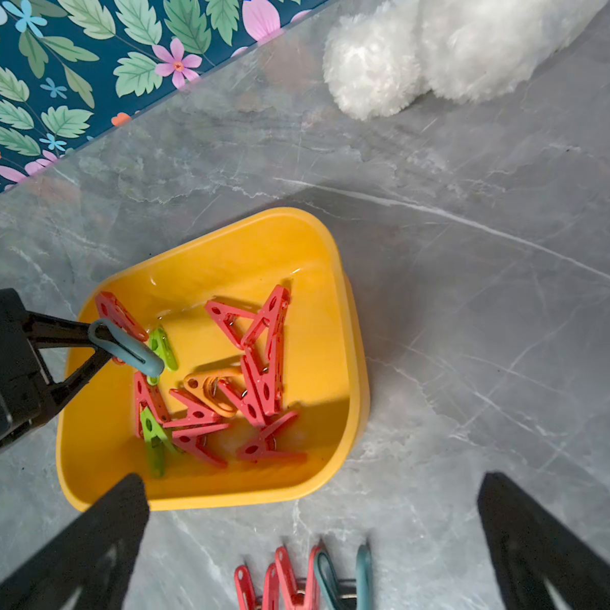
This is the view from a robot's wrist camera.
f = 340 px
The forward offset of the red clothespin located at 257,450 from the gripper's fingertips along the tool axis is 113 millimetres.
The lateral move that lines the hand up with the red clothespin located at 257,450 is 35 millimetres left.
